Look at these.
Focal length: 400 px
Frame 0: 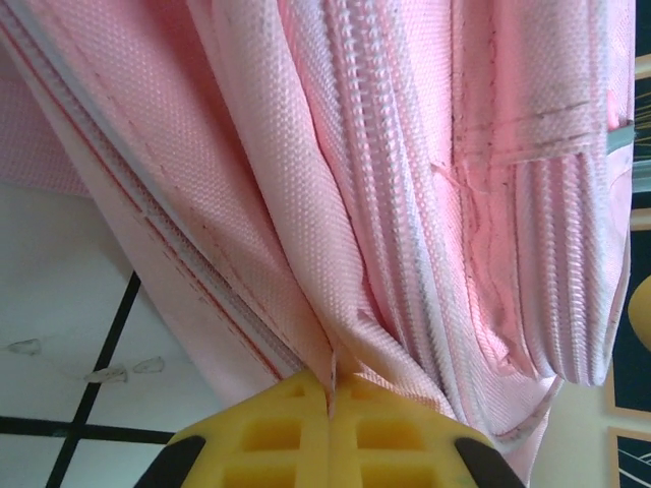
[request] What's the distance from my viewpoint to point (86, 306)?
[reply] 11.6 cm
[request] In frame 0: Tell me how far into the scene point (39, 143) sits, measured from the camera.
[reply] 10.5 cm
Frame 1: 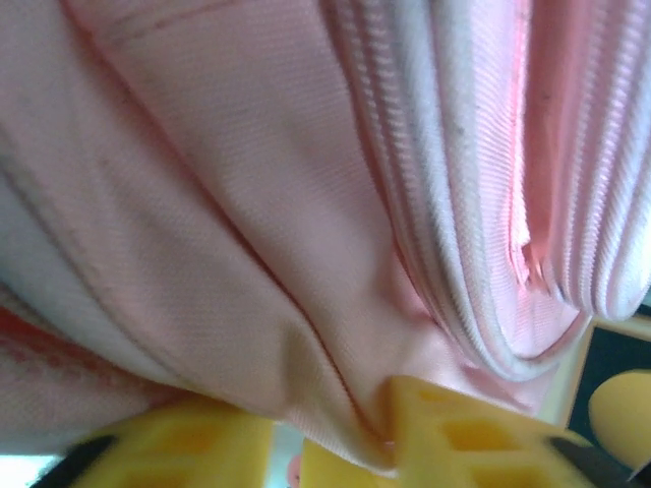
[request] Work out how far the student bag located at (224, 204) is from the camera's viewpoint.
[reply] 7.4 cm
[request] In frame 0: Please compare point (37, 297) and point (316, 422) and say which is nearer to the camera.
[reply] point (316, 422)
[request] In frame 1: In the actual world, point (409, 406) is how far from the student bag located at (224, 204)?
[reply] 5.1 cm
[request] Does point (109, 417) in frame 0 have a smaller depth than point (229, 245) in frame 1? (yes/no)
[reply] no
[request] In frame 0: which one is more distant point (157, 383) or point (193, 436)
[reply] point (157, 383)
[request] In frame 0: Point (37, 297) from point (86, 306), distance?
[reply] 1.3 cm
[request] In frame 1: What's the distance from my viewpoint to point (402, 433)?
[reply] 7.1 cm
